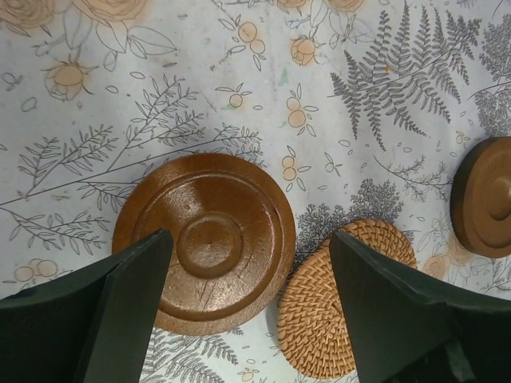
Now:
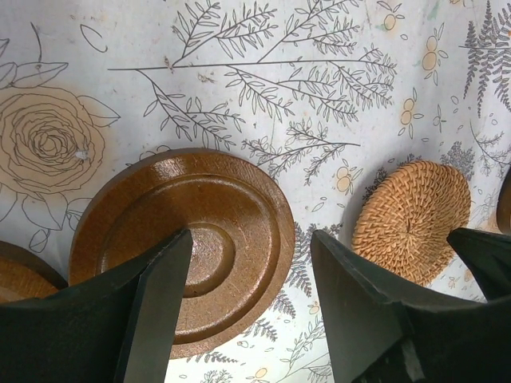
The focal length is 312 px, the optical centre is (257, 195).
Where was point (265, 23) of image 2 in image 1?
[105, 139]
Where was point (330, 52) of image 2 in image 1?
[179, 142]
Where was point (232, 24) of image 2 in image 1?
[73, 149]
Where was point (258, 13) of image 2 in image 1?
[95, 134]
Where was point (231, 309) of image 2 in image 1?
out of view
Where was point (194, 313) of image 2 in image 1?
out of view
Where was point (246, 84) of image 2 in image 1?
[101, 191]
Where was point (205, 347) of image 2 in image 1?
out of view
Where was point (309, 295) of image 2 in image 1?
[235, 363]
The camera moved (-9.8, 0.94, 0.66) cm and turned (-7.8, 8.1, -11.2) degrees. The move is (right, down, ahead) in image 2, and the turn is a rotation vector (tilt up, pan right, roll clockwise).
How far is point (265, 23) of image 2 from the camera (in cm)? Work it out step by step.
In image 1: (105, 139)
Lens distortion: small
Without the rotation = (105, 139) rotated by (7.8, -8.1, 11.2) degrees = (58, 50)
Disparity in x = 58 - 265 = -207 px
Pixels from centre = 58 - 257 = -199 px
Depth = (focal length * move right - pixels from centre * move ahead) / disparity = (312 * (-9.8) - (-199) * 0.66) / (-207) = (-3057.6 - (-131.34)) / (-207) = -2926.26 / (-207) = 14.1 cm
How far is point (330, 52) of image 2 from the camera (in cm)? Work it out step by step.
In image 1: (179, 142)
Lens distortion: small
Without the rotation = (179, 142) rotated by (7.8, -8.1, 11.2) degrees = (144, 74)
Disparity in x = 144 - 330 = -186 px
Pixels from centre = 144 - 257 = -113 px
Depth = (focal length * move right - pixels from centre * move ahead) / disparity = (312 * (-9.8) - (-113) * 0.66) / (-186) = (-3057.6 - (-74.58)) / (-186) = -2983.02 / (-186) = 16.0 cm
